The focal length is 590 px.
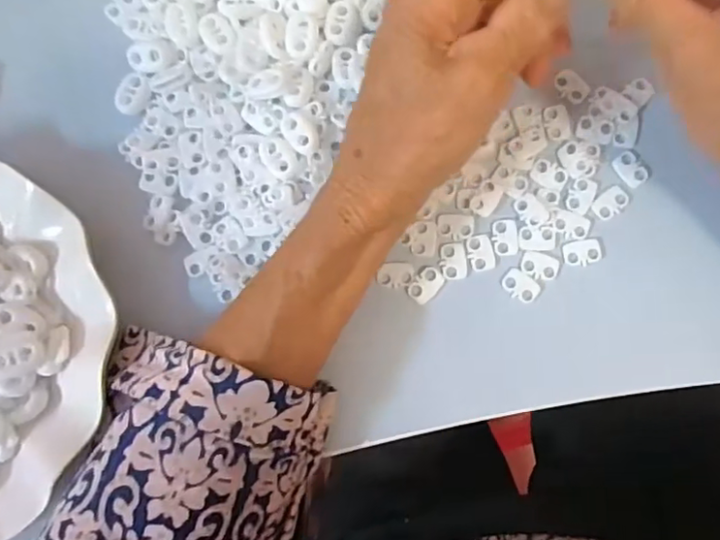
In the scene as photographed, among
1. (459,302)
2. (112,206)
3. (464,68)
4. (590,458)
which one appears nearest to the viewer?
(464,68)

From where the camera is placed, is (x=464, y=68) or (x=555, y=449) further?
(x=555, y=449)

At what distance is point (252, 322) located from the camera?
0.25 metres

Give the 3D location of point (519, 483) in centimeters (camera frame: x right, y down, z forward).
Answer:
(14.5, 19.0, 50.4)

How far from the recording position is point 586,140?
0.28 meters

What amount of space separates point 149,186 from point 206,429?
0.445 ft

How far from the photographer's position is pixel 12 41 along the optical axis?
1.195ft

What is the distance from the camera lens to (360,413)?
0.938 ft

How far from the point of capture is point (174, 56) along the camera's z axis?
32.4 cm

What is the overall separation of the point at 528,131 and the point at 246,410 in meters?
0.18

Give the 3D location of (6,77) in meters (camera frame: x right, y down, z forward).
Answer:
(-0.177, -0.101, 0.358)

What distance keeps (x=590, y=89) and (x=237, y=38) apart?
0.582 feet

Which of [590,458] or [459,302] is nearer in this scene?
[459,302]

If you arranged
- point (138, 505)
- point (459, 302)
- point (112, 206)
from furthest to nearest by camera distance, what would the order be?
point (112, 206)
point (459, 302)
point (138, 505)

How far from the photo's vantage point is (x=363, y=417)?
28.6 centimetres

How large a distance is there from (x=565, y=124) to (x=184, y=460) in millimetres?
226

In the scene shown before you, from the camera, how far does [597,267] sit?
0.890ft

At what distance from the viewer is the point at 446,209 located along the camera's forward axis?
29.1 cm

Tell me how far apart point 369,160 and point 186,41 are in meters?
0.14

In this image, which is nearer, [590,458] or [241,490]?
[241,490]

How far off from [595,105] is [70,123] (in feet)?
0.89

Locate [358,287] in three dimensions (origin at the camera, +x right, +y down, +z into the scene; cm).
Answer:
(0.2, 0.8, 25.8)

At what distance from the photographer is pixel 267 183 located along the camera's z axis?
12.02 inches
